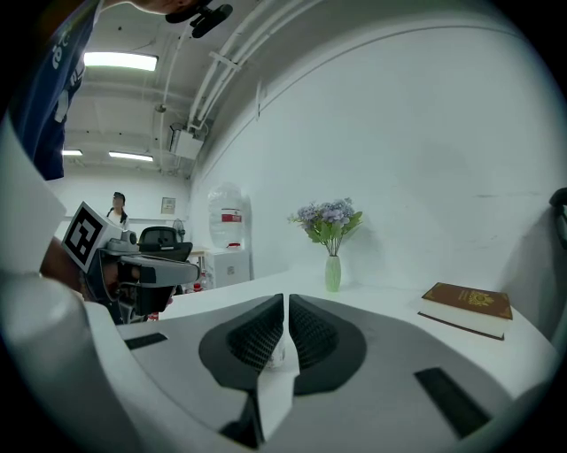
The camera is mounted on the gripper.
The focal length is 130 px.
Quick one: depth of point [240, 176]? 128.0 cm
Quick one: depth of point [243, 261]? 103.0 cm
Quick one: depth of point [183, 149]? 240.1 cm
